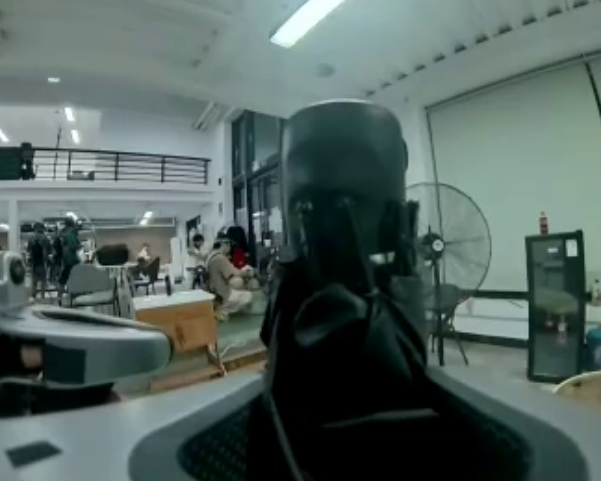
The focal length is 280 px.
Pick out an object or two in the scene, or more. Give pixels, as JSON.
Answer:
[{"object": "umbrella", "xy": [344, 389]}]

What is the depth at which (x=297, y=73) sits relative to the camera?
2682mm

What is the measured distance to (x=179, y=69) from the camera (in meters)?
2.400

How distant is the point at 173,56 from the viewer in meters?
2.264

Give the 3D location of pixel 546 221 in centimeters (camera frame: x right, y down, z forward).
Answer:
(176.7, -13.0, 154.5)

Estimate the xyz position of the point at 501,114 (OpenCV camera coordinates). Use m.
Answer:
(1.917, -1.252, 2.126)

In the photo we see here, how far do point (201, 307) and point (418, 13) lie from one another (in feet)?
9.611

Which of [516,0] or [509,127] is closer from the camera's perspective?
[516,0]

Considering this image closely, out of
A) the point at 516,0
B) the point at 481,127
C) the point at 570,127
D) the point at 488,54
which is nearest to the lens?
the point at 516,0

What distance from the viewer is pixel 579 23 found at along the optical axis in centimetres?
121.0

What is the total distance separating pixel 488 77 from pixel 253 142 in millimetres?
5066

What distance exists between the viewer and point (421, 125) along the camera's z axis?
2779 millimetres

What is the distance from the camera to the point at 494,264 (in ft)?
7.675

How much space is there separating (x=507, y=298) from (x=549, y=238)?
1.136 m

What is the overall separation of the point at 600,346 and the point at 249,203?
20.833 ft

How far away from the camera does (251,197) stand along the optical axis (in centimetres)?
639.1

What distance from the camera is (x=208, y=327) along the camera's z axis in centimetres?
220.5

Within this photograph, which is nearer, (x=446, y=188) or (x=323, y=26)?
(x=446, y=188)
